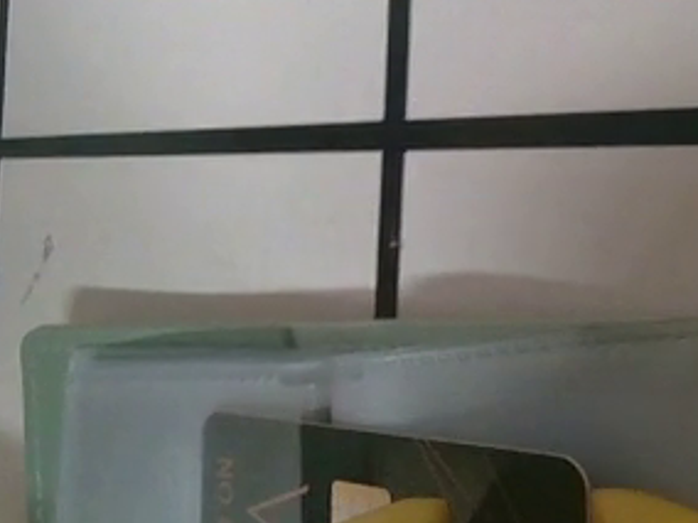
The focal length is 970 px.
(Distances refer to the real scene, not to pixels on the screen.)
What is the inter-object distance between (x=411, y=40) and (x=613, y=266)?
0.040m

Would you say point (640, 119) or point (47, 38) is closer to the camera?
point (640, 119)

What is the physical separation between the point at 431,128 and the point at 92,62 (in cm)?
7.6

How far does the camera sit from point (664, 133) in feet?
0.316

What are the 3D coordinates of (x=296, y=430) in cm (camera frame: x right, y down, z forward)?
(-0.6, 2.0, 12.2)

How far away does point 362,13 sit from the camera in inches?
4.96

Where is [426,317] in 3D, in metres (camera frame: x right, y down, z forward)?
(0.010, 0.007, 0.118)

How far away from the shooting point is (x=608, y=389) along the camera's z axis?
10.0 centimetres

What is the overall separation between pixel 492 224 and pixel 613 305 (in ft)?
0.059

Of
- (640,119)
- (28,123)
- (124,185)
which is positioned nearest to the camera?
(640,119)

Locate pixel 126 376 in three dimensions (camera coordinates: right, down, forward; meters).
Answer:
(-0.031, 0.016, 0.147)

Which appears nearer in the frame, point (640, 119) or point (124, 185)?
point (640, 119)

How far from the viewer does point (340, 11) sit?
129 millimetres

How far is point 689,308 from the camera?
0.094 meters

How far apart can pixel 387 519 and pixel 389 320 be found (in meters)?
0.039

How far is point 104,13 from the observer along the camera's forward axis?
16.7 centimetres

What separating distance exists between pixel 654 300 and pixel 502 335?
0.019 meters

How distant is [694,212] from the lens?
0.309 ft

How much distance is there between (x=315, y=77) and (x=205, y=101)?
0.077ft

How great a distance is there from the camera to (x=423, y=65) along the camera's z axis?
119mm

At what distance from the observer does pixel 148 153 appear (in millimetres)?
158

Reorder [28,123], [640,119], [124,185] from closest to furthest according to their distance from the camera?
[640,119] → [124,185] → [28,123]
